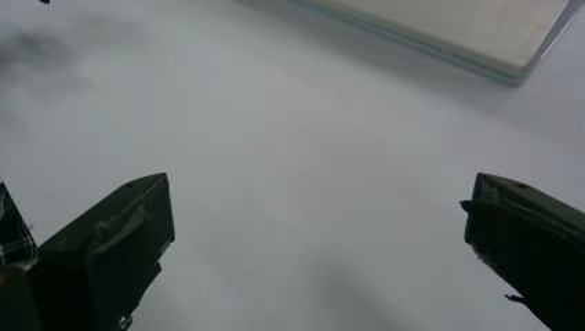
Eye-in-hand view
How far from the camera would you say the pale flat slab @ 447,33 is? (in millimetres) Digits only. 251
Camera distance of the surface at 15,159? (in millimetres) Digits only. 217
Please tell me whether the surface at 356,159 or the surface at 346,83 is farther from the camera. surface at 346,83
